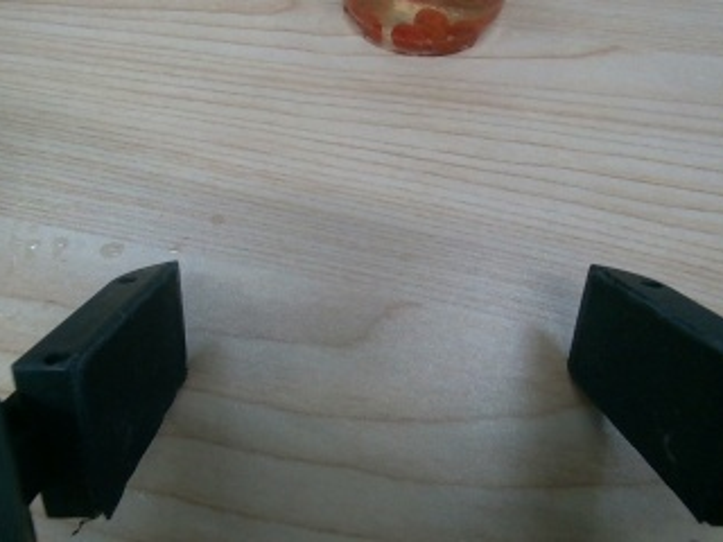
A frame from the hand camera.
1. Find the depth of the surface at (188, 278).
11.0cm.
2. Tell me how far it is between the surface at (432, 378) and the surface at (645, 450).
3.9cm.
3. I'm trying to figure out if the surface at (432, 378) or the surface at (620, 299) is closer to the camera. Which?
The surface at (620, 299).
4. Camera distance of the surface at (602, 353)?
8.5cm.
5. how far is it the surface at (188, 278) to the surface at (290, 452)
4.5cm.
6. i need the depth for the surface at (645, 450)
7.6cm.
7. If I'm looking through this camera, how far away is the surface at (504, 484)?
9.4cm.
